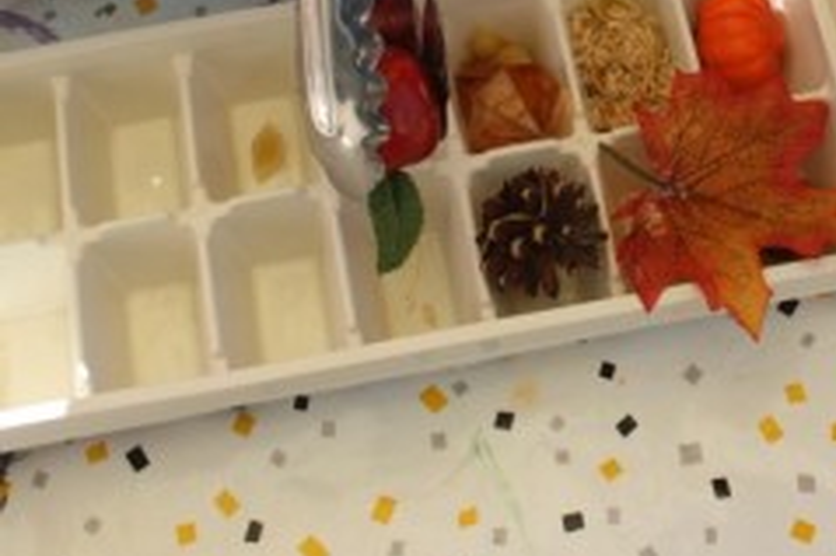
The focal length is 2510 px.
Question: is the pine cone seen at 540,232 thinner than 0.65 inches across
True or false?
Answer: False

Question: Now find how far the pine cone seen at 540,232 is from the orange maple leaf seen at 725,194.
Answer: ~2.1 inches

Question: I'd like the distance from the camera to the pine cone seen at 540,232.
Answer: ~27.6 inches

